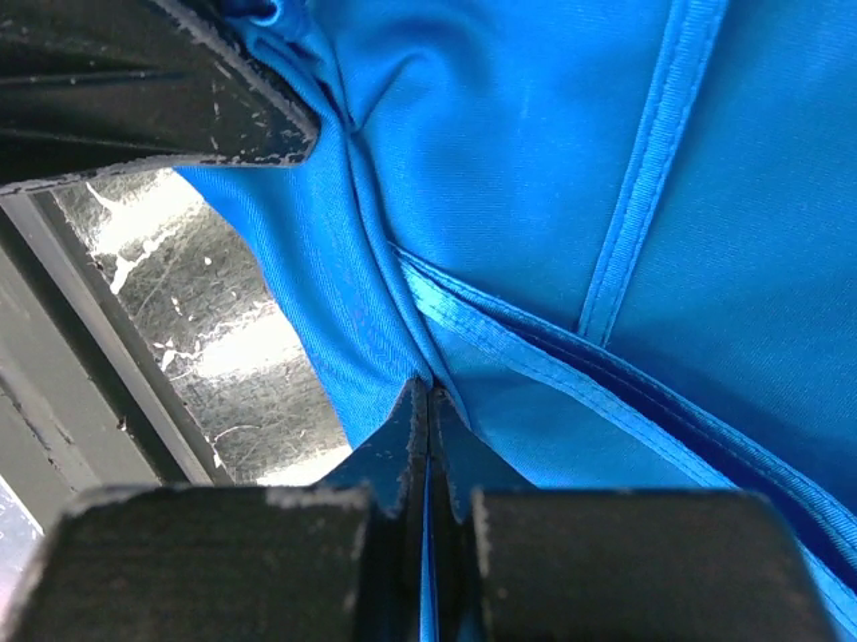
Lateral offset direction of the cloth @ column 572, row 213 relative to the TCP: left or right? Right, I think.
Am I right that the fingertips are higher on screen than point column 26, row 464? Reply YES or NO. YES.
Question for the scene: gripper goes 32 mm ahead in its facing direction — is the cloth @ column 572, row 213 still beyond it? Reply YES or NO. NO.
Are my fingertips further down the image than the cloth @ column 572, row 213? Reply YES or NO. YES.
